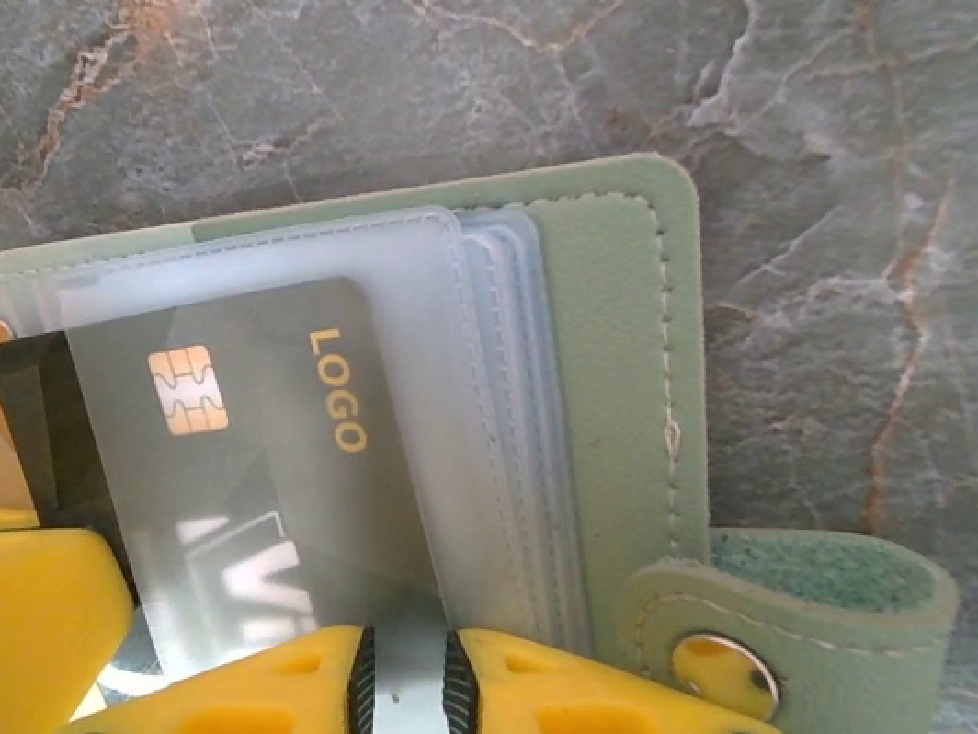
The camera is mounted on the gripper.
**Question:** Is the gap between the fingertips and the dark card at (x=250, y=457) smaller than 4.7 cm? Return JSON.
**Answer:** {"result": true}

